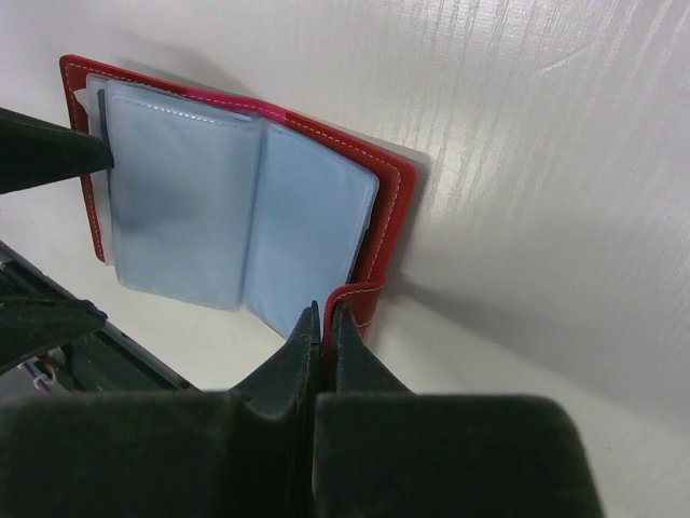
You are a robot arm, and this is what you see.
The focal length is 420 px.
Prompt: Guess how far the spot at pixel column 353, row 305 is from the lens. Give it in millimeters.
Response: ~148 millimeters.

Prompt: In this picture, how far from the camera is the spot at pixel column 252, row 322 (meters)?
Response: ~0.221 meters.

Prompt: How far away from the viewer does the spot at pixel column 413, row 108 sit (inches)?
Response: ~5.2 inches.

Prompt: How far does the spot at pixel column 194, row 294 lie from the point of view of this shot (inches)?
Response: ~7.8 inches.

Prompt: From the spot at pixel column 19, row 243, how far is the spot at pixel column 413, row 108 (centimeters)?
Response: ~38.7 centimeters.

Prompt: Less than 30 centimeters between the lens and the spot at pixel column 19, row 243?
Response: Nope.

